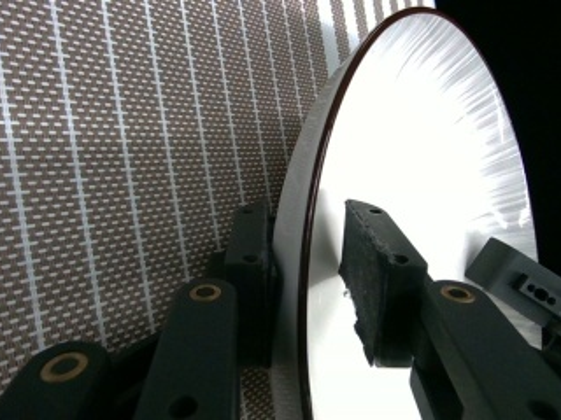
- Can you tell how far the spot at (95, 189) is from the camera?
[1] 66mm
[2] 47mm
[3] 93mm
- 3
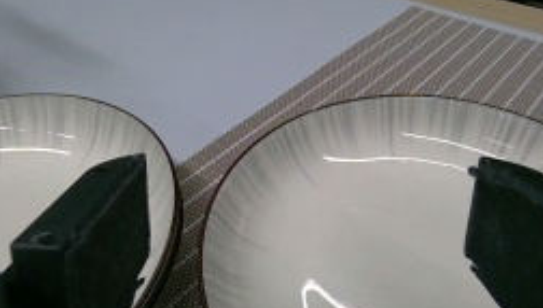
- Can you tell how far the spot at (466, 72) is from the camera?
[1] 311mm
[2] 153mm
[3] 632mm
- 1
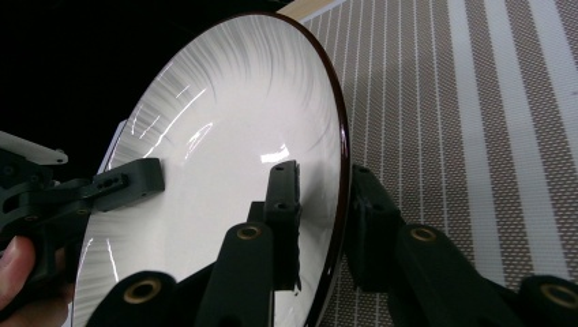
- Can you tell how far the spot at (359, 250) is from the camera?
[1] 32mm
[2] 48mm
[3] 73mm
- 3
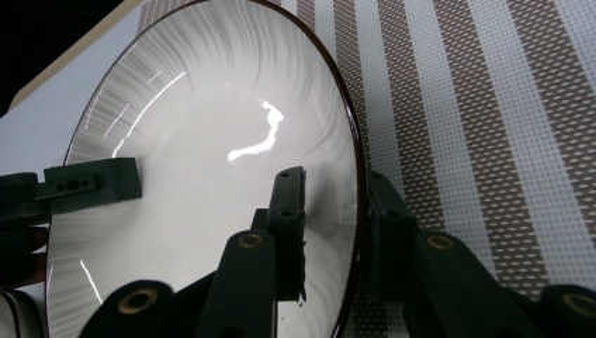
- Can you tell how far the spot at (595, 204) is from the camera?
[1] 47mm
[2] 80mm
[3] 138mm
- 2
